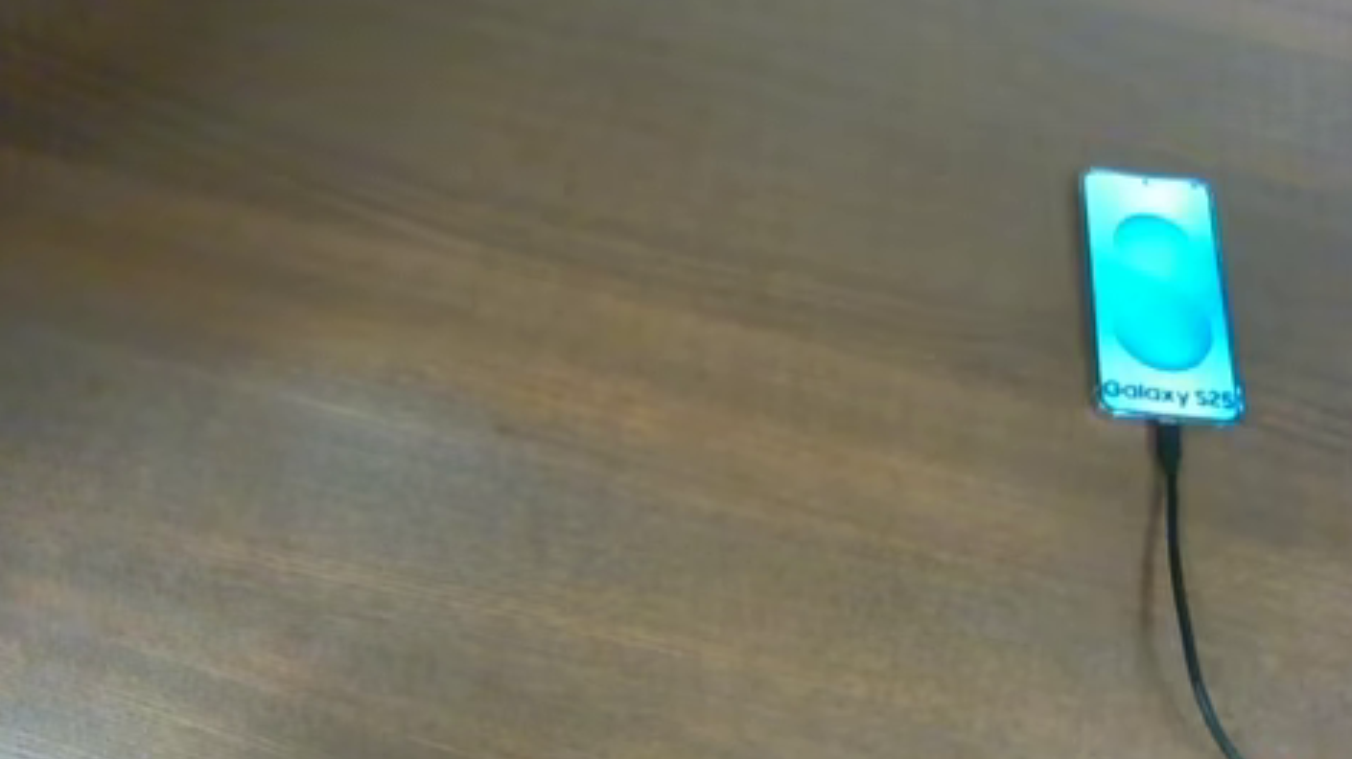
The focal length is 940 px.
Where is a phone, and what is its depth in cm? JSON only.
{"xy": [1166, 378], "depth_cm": 45.6}
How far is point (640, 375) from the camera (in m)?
0.448
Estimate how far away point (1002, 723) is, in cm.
39.9
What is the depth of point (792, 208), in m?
0.488
